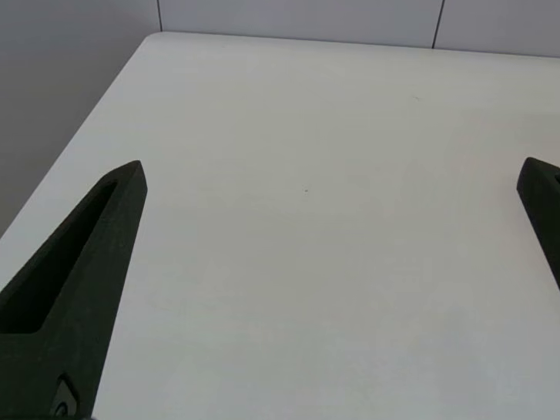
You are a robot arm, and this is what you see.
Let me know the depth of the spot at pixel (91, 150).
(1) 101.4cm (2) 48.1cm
(2)
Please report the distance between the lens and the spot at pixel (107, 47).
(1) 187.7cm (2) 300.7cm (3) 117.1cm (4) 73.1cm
(4)
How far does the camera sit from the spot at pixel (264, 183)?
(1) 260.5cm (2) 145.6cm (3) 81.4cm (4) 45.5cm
(4)
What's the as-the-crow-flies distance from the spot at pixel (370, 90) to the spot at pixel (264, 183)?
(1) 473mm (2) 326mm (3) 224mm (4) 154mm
(3)
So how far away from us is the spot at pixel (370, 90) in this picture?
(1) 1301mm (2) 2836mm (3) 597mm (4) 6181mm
(3)
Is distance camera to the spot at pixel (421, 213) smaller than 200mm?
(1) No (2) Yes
(1)
